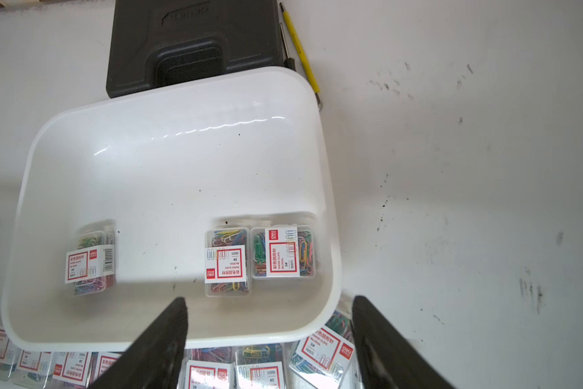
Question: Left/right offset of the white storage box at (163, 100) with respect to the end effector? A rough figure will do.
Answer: Roughly 13 centimeters left for the white storage box at (163, 100).

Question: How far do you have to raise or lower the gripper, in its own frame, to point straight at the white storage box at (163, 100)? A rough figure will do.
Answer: The up/down move of the end effector in its own frame that lines it up with the white storage box at (163, 100) is 5 centimeters up.

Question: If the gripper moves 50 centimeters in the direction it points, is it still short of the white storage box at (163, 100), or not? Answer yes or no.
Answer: No

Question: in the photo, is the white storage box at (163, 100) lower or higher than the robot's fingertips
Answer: In the photo, the white storage box at (163, 100) appears higher than the robot's fingertips.

